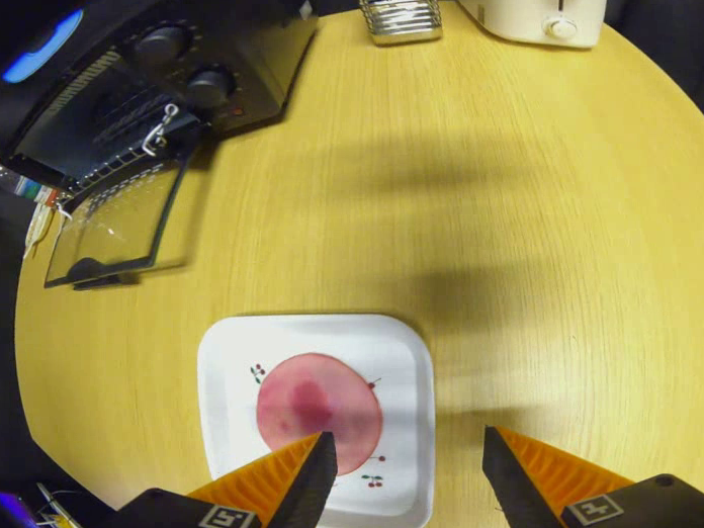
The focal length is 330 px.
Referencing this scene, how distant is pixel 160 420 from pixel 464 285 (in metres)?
0.28

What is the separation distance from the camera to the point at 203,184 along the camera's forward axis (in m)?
0.28

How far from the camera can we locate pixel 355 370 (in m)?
0.18

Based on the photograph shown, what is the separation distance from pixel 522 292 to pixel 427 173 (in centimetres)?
10.7

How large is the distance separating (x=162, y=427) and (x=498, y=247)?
1.033ft

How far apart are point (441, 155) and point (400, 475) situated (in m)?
0.24

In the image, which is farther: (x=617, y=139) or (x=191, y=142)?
(x=191, y=142)

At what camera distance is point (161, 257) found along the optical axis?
26.6cm

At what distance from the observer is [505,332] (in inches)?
6.21

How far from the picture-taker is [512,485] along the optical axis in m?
0.08

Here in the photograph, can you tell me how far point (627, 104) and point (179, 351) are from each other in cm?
45.6

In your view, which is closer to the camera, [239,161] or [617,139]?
[617,139]

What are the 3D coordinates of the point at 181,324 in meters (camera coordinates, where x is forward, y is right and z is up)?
(0.234, -0.140, -0.051)

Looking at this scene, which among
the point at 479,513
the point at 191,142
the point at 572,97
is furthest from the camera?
the point at 191,142

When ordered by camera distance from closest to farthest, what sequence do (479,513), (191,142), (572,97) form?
(479,513)
(572,97)
(191,142)

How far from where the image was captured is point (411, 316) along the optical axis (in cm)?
17.9

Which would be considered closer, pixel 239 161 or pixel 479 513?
pixel 479 513

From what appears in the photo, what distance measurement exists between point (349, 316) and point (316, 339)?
27 millimetres

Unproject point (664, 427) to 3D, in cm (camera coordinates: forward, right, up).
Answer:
(10.2, 18.9, -11.4)

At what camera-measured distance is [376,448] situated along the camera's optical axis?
0.16 meters

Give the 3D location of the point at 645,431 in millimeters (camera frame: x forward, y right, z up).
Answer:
(107, 173, -114)

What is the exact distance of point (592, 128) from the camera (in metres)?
0.18

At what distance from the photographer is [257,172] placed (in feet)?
0.83
